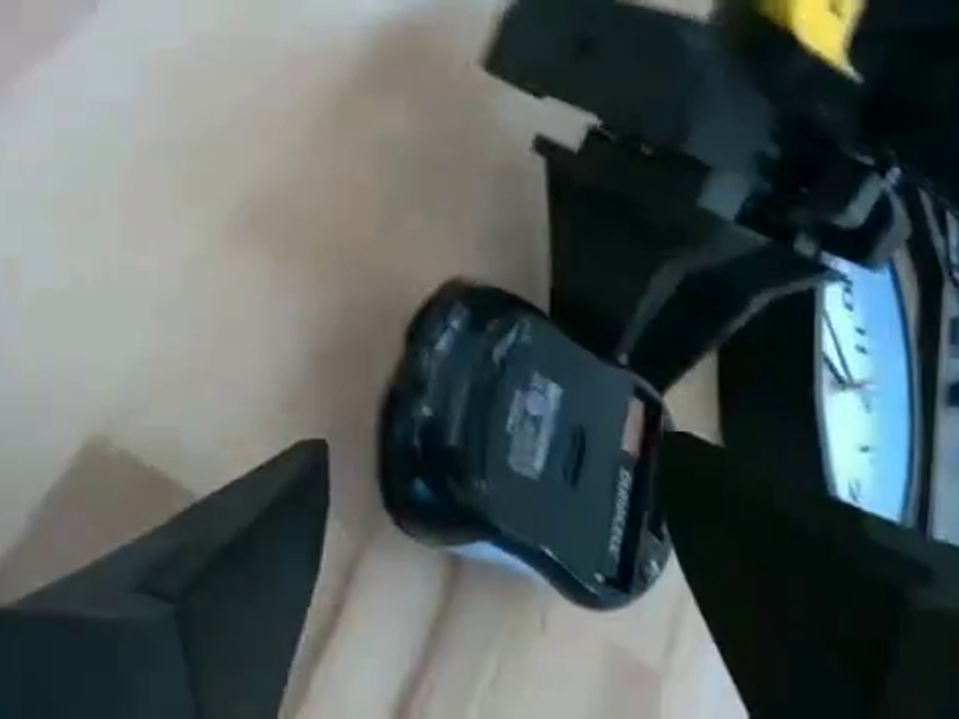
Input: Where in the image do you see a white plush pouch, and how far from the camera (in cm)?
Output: white plush pouch not found
